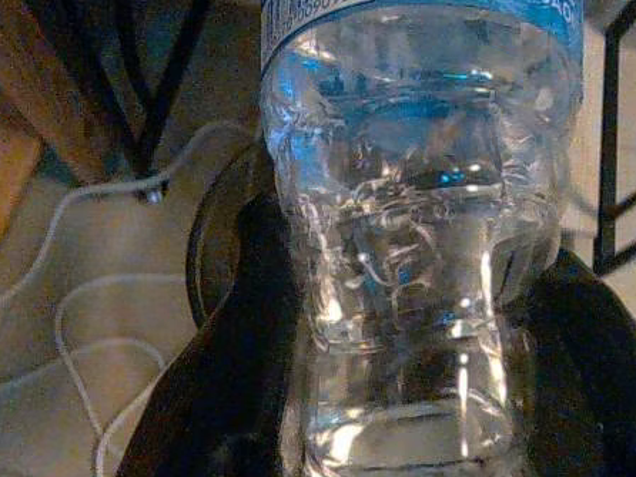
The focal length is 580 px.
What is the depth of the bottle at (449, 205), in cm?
8.3
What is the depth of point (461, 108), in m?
0.078
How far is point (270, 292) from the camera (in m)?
0.074
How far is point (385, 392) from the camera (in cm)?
8.1
